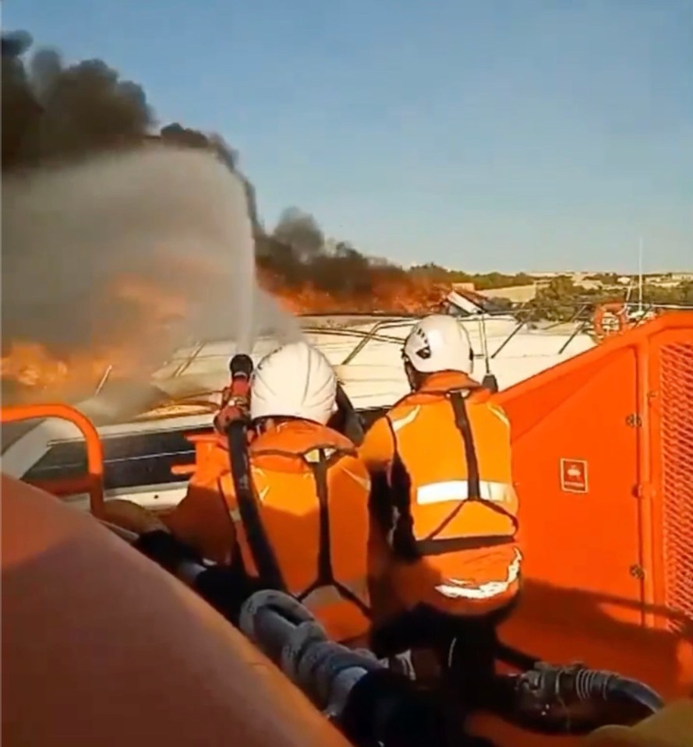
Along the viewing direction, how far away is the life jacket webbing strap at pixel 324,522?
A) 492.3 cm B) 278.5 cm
A
